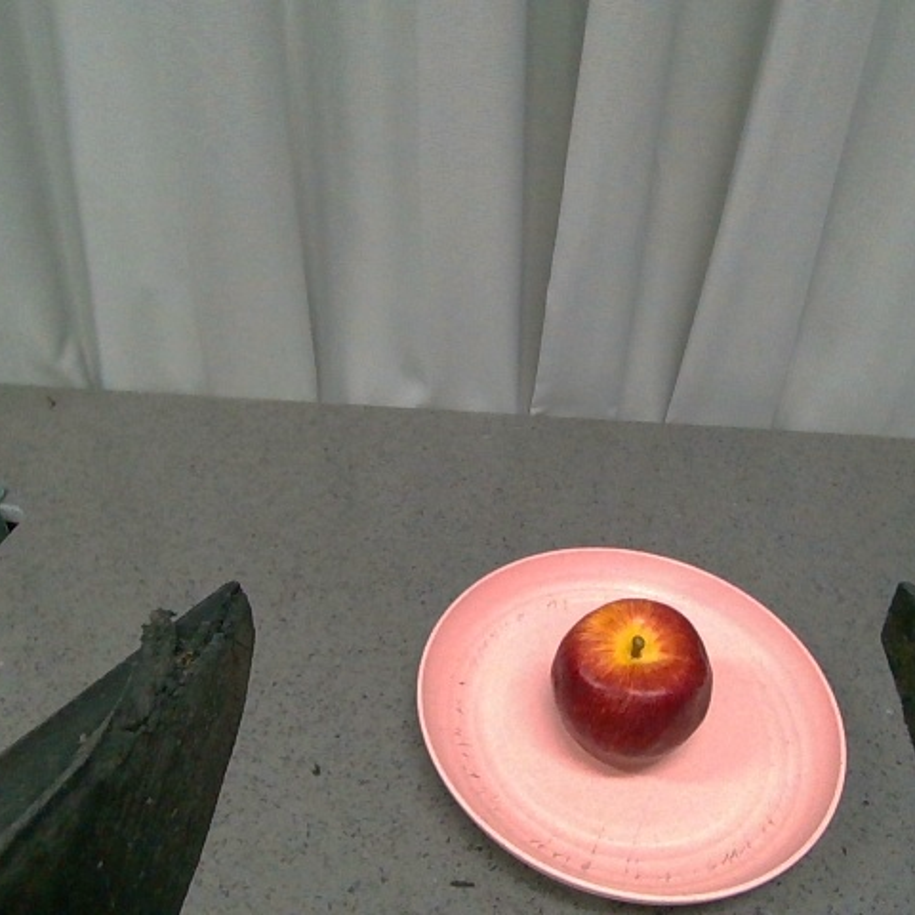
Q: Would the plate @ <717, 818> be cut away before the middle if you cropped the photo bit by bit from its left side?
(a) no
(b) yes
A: a
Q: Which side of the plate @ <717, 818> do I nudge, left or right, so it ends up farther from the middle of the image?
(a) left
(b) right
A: a
